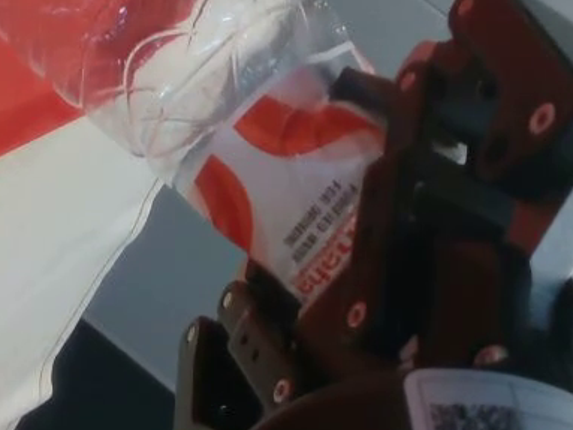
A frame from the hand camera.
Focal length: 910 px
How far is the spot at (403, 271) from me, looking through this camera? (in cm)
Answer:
Roughly 15.4 centimeters.
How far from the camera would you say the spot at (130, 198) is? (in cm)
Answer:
The camera is 70.5 centimeters from the spot at (130, 198).
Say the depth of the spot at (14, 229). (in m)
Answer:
Looks like 0.514 meters.
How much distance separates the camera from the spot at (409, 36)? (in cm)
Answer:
109.0 centimeters from the camera.
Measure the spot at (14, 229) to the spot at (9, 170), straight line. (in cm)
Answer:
About 7.3 centimeters, straight-line.
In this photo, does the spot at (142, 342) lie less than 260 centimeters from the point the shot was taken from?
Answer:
Yep.
